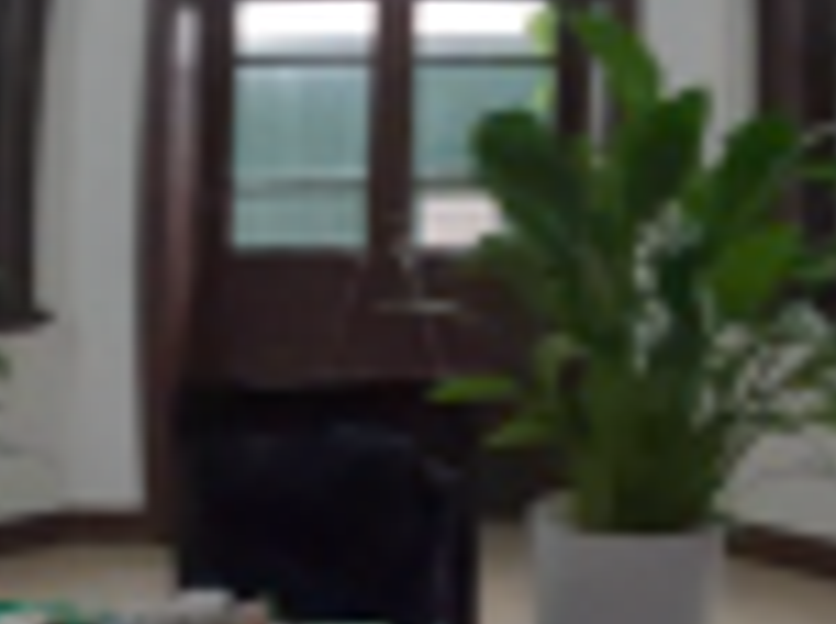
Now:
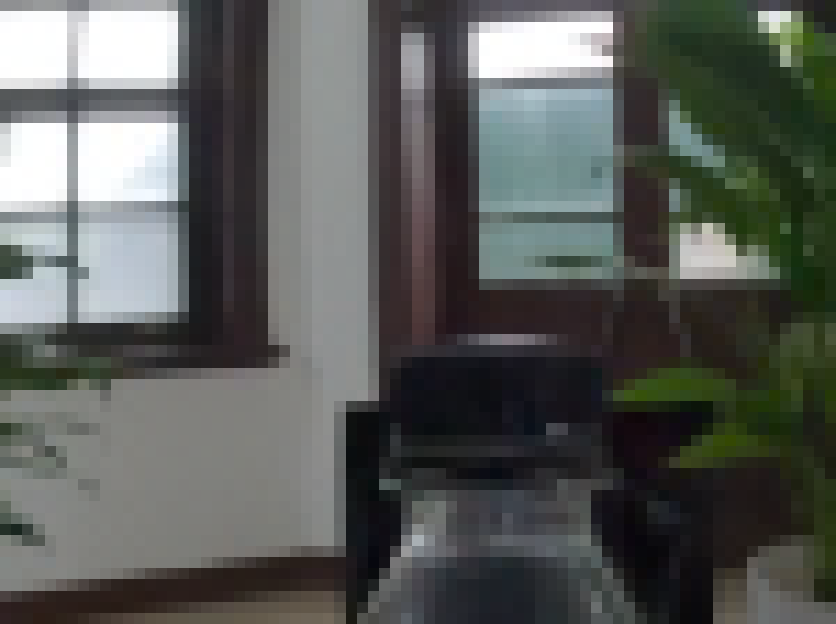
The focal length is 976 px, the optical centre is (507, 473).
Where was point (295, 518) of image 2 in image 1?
[60, 475]
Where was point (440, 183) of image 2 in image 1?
[200, 154]
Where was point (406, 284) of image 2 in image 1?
[166, 251]
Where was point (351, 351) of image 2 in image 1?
[113, 316]
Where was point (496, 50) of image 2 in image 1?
[261, 26]
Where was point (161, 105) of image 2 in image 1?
out of view
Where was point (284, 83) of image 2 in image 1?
[61, 53]
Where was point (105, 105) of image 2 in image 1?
out of view
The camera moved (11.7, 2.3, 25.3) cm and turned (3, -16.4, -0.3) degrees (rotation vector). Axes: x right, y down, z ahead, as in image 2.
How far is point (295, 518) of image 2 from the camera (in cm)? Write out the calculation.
In image 1: (60, 475)
Lens distortion: too large to triangulate
Estimated depth ≈ 364.2 cm
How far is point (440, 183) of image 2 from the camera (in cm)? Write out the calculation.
In image 1: (200, 154)
Lens distortion: too large to triangulate
Estimated depth ≈ 354.1 cm
